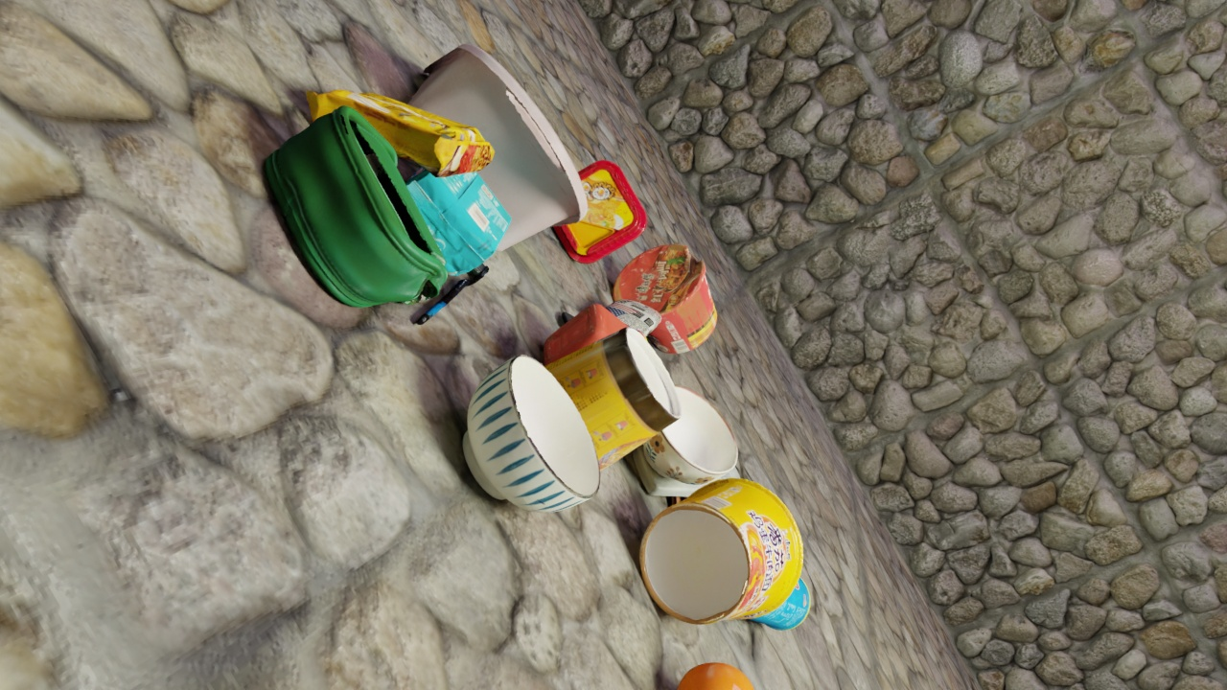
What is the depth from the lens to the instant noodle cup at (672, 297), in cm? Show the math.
Edges: (635, 257), (708, 338)
True size parallel to the image plane ≈ 15.9 cm
Size in the image = √((708 − 635)² + (338 − 257)²) = 109 px
Focal length ≈ 880 px
Depth = focal length × true size / size in the image = 880 × 15.9 / 109 = 128.4 cm
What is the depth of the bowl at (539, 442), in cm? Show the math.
Edges: (530, 356), (530, 510)
True size parallel to the image plane ≈ 11.3 cm
Size in the image = 510 − 356 = 154 px
Depth = focal length × true size / size in the image = 880 × 11.3 / 154 = 64.6 cm
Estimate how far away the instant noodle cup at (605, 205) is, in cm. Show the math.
Edges: (556, 236), (633, 191)
True size parallel to the image plane ≈ 12.2 cm
Size in the image = √((633 − 556)² + (236 − 191)²) = 89 px
Depth = focal length × true size / size in the image = 880 × 12.2 / 89 = 120.6 cm
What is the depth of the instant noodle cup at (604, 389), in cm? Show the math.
Edges: (592, 343), (646, 442)
True size parallel to the image plane ≈ 9.9 cm
Size in the image = √((646 − 592)² + (442 − 343)²) = 113 px
Depth = focal length × true size / size in the image = 880 × 9.9 / 113 = 77.1 cm
